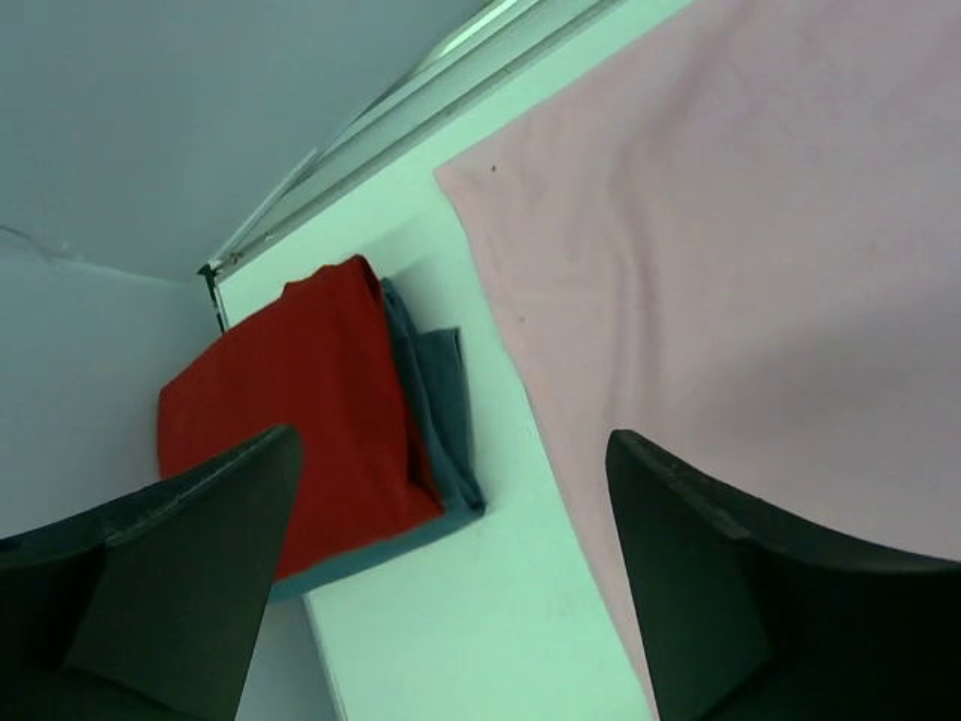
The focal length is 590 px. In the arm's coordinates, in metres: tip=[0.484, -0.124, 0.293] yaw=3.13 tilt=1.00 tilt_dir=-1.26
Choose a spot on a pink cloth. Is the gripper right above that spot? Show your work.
Pink cloth: at (715, 232)
Spot straight below the gripper: (648, 412)
Offset right in the picture: about 0.044 m
Offset up in the picture: about 0.114 m
Picture right, in the arm's axes = (cos(yaw), sin(yaw)) = (cos(3.13), sin(3.13)) = (-1.000, 0.012)
Picture up, in the arm's axes = (-sin(yaw), cos(yaw)) = (-0.012, -1.000)
Move = offset right * picture right + offset up * picture up = 0.044 * (-1.000, 0.012) + 0.114 * (-0.012, -1.000) = (-0.045, -0.113) m
New position = tip + move = (0.484, -0.124) + (-0.045, -0.113) = (0.439, -0.237) m
Length of the move = sqrt((-0.045)^2 + (-0.113)^2) = 0.122 m
Lined up (within 0.02 m)? 0.122 >= 0.02, so no
